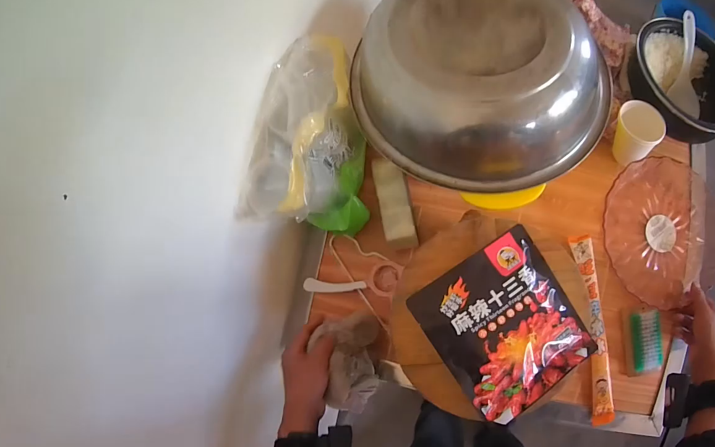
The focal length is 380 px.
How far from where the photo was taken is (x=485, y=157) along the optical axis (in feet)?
1.409

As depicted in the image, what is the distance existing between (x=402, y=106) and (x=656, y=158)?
42.3 centimetres

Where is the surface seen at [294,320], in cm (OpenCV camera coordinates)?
(-11.2, 16.8, 64.4)

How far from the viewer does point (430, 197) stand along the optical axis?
23.22 inches

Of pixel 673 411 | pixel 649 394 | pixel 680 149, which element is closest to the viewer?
pixel 673 411

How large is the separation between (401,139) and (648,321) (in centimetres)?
44.4

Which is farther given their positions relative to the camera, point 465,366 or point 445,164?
point 445,164

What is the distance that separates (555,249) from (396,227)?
9.74 inches

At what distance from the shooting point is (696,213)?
0.445 meters

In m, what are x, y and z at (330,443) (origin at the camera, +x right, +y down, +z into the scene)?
(-0.037, 0.264, 0.404)

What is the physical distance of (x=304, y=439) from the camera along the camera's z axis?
394mm

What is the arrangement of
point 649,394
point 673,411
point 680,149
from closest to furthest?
point 673,411
point 649,394
point 680,149

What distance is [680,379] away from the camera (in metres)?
0.318

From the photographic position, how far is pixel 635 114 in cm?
41.7

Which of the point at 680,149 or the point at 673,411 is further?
the point at 680,149

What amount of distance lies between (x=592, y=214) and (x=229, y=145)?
0.519m

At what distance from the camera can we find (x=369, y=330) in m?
0.533

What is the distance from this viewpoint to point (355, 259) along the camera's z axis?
60.1cm

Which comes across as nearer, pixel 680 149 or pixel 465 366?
pixel 465 366

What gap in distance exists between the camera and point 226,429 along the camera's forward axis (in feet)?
1.584

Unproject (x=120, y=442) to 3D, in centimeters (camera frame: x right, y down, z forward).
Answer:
(-33.6, 28.6, 38.2)

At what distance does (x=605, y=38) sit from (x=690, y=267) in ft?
1.299

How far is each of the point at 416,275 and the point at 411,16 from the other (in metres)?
0.297
